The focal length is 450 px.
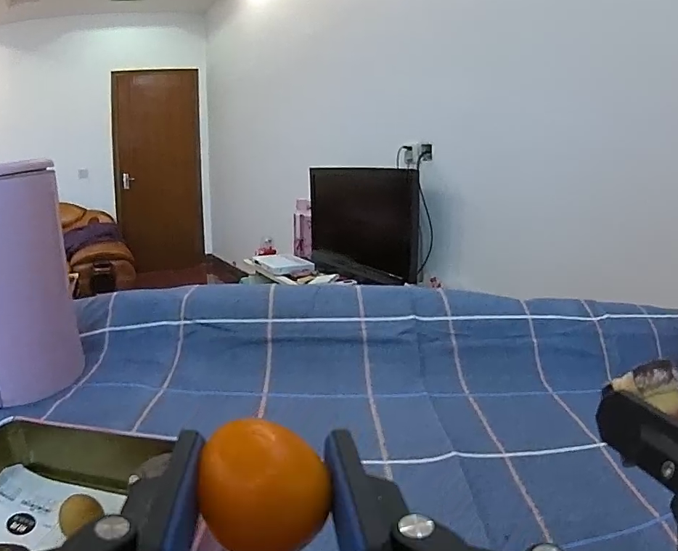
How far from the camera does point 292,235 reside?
2.859m

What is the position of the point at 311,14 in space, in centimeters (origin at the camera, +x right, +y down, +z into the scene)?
(-9.5, -155.6, 230.9)

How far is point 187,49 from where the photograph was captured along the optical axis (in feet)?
12.945

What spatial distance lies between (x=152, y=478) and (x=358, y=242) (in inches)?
74.91

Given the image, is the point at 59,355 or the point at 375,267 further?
the point at 375,267

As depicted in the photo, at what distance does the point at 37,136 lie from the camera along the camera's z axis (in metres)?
3.278

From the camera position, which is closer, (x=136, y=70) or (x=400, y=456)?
(x=400, y=456)

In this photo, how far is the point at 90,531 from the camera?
0.063 meters

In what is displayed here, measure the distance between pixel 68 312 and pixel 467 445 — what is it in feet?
1.200

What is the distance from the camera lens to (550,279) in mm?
1324

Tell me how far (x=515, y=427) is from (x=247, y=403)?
21.9 centimetres

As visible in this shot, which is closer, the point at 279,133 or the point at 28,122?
the point at 279,133

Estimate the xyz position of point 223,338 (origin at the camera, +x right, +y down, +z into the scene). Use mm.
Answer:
(-110, 60, 412)

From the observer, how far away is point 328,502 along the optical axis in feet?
0.318

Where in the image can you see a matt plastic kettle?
(1, 285)

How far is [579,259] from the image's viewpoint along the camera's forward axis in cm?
122.2

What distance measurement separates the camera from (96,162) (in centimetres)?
365.0

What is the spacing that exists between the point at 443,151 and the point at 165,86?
335.5 cm
